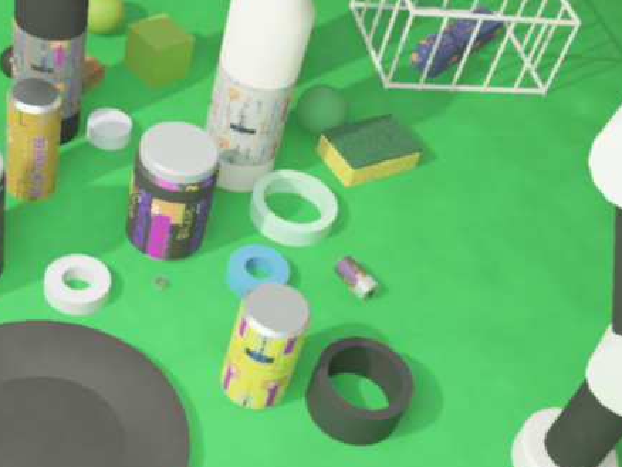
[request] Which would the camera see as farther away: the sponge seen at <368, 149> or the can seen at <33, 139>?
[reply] The sponge.
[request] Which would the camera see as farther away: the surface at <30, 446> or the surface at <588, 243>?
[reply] The surface at <588, 243>.
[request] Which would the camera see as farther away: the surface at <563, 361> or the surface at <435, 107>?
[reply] The surface at <435, 107>.
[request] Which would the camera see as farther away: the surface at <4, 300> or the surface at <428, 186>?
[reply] The surface at <428, 186>.
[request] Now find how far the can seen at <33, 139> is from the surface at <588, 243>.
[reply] About 2 feet.
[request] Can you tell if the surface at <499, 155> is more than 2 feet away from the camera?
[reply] Yes.
